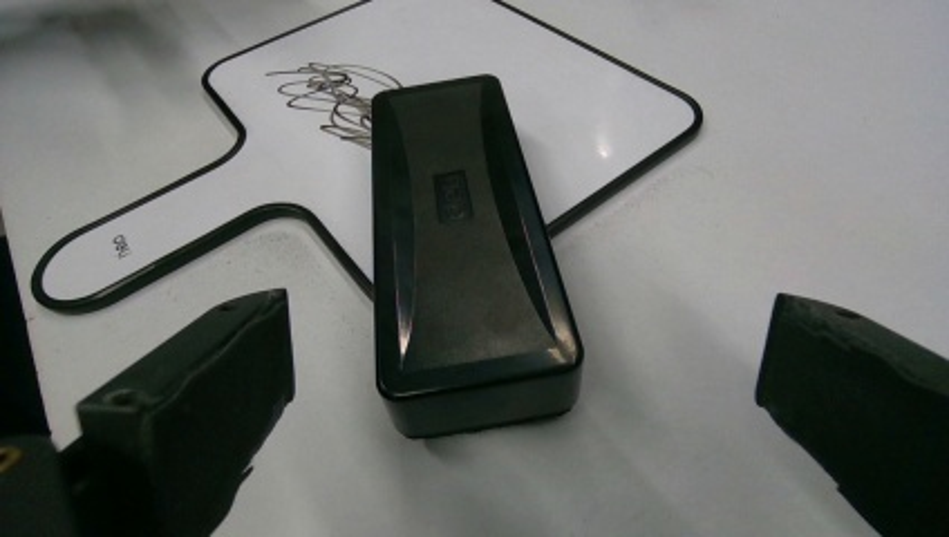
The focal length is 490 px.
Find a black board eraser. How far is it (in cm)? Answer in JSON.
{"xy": [480, 347], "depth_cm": 11.7}
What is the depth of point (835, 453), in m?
0.075
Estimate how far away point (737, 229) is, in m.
0.170
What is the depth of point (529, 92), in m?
0.224
